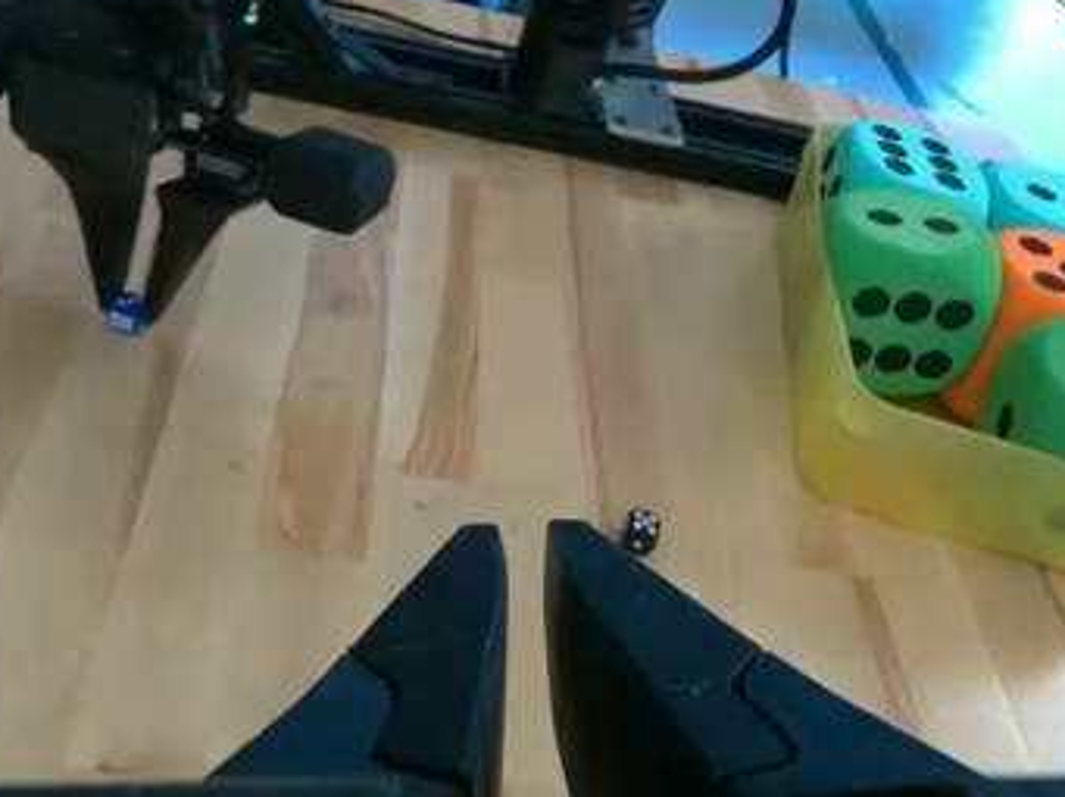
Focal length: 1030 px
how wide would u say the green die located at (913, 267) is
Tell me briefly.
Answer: Close to 3.0 inches.
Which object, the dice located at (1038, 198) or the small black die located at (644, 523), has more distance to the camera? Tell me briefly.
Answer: The dice, it's more distant.
